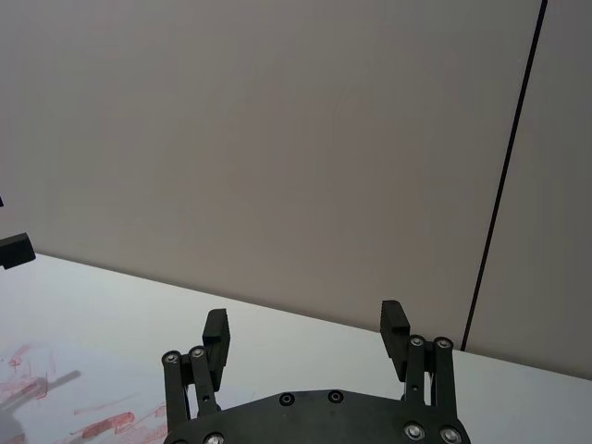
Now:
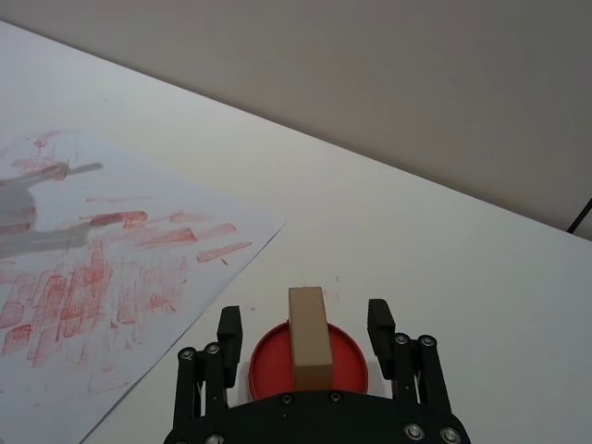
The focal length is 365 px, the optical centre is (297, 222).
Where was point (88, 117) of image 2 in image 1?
[56, 324]
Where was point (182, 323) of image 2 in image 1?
out of view
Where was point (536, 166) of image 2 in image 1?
[425, 305]
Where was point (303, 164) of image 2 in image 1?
[255, 335]
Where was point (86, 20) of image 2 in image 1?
[41, 229]
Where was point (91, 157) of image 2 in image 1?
[68, 367]
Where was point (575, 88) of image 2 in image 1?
[431, 254]
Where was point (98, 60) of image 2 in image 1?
[52, 261]
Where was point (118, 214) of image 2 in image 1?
[107, 420]
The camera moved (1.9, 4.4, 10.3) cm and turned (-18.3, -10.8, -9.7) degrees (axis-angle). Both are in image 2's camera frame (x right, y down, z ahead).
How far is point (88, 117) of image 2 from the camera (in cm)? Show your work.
In image 1: (56, 324)
Lens distortion: small
Without the rotation = (56, 324) rotated by (18.3, 10.8, 9.7) degrees = (146, 170)
Shift in x = 146 - 88 = 58 px
Pixels from centre = 146 - 297 = -151 px
Depth = (focal length × move right - pixels from centre × move ahead) / shift = (365 × 1.9 - (-151) × 10.3) / 58 = (693.5 - (-1555.3)) / 58 = 2248.8 / 58 = 38.8 cm
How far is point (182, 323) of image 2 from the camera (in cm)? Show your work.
In image 1: out of view, so can't triangulate
Depth ≈ 21.7 cm
